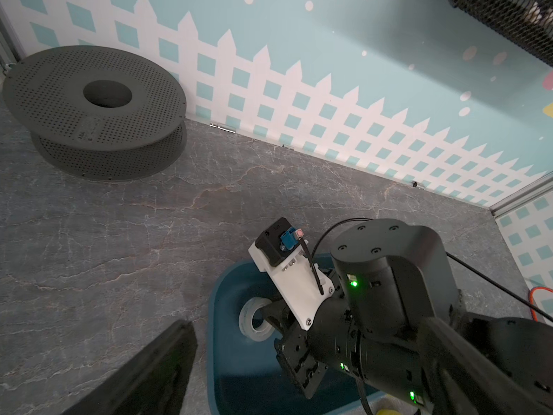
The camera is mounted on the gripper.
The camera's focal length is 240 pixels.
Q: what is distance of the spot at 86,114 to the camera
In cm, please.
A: 33.4
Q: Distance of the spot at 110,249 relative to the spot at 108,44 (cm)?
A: 31.9
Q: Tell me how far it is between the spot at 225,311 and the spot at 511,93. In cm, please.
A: 63.3
